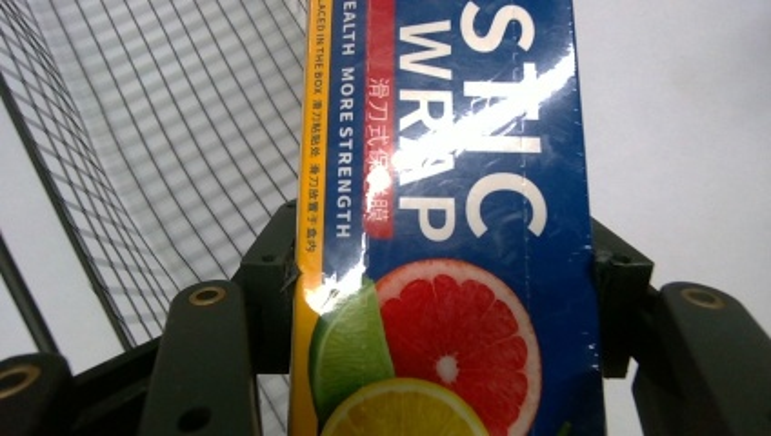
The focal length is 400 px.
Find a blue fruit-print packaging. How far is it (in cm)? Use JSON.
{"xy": [446, 226], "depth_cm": 7.5}
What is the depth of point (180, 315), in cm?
6.6
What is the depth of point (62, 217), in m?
0.22
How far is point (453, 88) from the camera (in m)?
0.08
